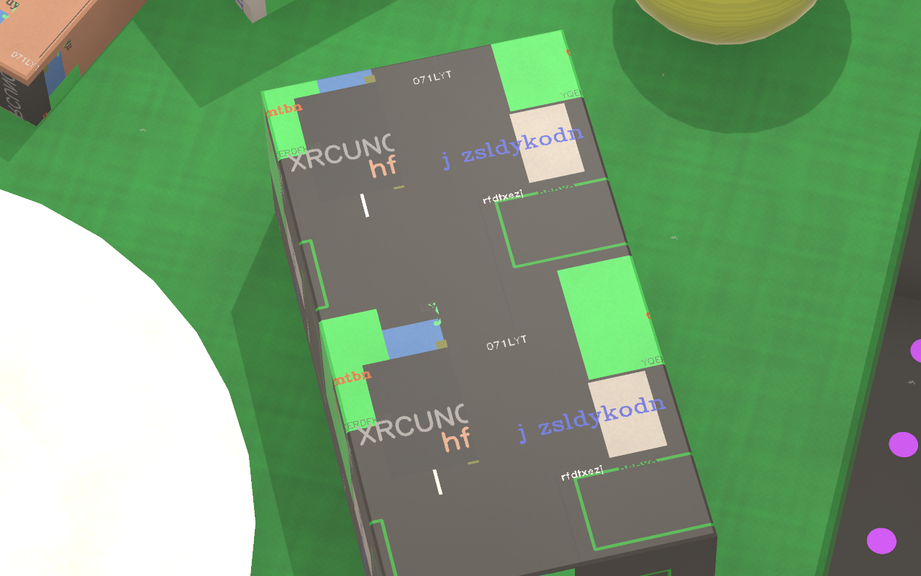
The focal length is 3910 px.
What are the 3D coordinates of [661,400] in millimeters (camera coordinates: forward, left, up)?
(1041, -54, -30)

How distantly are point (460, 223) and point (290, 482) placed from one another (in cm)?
9.2

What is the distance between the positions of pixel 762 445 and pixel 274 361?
14.2 centimetres

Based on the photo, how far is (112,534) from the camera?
1086 mm

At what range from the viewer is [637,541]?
1.019m

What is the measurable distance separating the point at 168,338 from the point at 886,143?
22.2 centimetres

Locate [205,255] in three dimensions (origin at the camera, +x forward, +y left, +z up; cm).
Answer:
(114.4, 7.5, 1.0)

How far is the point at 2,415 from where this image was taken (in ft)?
3.649

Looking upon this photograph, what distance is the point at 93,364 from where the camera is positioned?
1111 millimetres

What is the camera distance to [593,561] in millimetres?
1017

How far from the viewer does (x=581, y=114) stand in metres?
1.091

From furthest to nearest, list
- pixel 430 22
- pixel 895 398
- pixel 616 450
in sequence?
pixel 895 398 > pixel 430 22 > pixel 616 450

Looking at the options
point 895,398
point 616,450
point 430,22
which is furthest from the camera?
point 895,398

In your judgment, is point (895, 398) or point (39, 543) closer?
point (39, 543)

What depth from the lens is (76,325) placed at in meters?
1.117

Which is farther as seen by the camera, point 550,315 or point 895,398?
point 895,398

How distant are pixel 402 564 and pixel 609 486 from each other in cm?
5.9

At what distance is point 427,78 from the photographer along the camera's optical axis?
109.8 centimetres

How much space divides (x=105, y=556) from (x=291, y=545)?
2.05 inches

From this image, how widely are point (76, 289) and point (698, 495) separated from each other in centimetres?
20.4

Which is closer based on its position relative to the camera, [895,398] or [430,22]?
[430,22]

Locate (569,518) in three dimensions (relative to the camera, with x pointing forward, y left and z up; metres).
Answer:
(1.023, -0.029, -0.060)

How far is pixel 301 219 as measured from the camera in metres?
1.074
